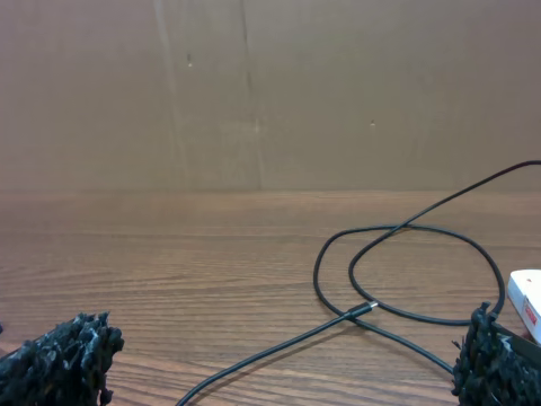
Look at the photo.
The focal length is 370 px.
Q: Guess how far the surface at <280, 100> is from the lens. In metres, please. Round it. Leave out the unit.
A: 0.60
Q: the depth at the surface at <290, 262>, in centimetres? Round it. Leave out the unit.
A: 45
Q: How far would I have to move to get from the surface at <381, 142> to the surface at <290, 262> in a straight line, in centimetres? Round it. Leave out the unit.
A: 27
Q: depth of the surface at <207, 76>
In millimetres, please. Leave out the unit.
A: 607
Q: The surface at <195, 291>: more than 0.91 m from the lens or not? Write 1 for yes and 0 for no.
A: 0
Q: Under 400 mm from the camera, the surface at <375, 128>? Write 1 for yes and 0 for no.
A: 0
